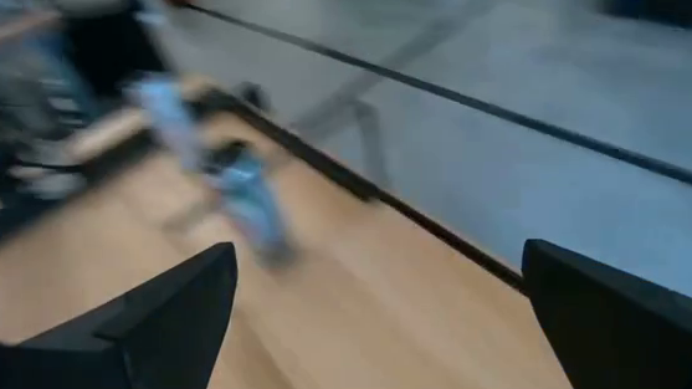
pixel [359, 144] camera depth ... 1954 millimeters.
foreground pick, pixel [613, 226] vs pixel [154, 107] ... Pixel [154, 107].
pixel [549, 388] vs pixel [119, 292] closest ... Pixel [549, 388].
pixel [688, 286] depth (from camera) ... 1188 millimeters.
